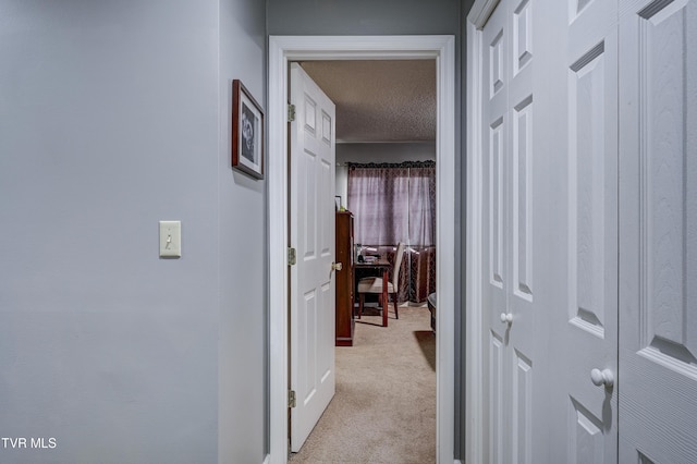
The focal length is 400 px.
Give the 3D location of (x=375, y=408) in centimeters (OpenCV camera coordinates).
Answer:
(18, 118, 265)

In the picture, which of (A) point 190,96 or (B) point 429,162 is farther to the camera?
(B) point 429,162

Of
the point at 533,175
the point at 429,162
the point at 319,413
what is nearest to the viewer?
the point at 533,175

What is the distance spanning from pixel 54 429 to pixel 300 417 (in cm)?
114

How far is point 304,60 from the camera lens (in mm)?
2002

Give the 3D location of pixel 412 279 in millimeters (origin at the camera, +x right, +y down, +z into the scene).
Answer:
(1032, 767, 6441)

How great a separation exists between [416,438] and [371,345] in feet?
6.09

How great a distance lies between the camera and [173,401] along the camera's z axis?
135cm

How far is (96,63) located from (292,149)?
3.13 feet

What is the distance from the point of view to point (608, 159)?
802 mm

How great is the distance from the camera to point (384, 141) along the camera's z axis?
249 inches

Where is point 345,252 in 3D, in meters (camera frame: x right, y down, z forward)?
(-0.03, 0.20, 4.02)

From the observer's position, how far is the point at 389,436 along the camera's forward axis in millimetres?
2293

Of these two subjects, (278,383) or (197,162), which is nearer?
(197,162)

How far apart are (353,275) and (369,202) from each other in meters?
1.98

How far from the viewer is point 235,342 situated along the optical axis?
4.99ft

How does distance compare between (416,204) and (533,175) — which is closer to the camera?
(533,175)

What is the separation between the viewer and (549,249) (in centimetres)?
106

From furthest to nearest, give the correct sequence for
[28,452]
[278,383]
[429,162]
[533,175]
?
[429,162]
[278,383]
[28,452]
[533,175]

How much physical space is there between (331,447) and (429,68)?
9.65 ft

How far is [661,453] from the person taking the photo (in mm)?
662

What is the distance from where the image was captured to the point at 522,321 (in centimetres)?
125

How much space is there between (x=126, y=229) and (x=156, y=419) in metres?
0.66
